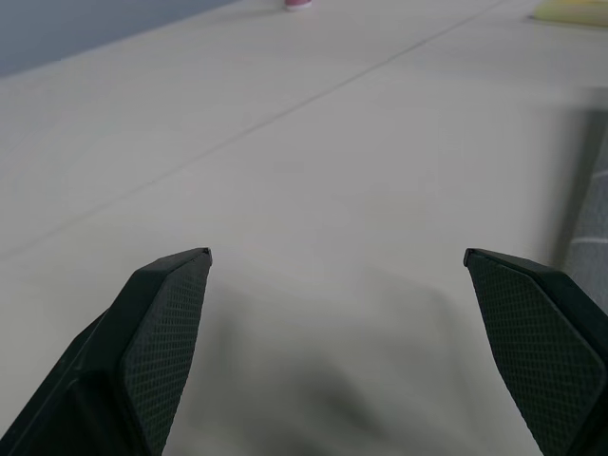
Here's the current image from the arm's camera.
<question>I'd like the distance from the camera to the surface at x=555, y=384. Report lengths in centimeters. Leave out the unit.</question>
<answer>6.5</answer>
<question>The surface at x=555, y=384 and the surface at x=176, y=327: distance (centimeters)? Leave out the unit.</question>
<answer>7.2</answer>
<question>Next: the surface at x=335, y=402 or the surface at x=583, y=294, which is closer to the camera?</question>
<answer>surface at x=583, y=294</answer>
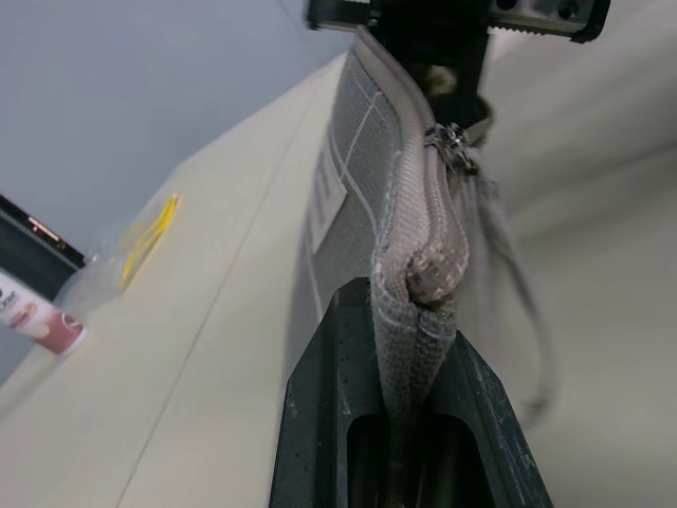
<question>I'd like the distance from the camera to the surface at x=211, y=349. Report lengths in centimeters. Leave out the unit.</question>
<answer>29.1</answer>
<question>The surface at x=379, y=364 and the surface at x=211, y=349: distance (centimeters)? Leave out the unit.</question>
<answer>25.3</answer>
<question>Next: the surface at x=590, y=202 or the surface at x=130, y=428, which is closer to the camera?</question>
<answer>surface at x=590, y=202</answer>
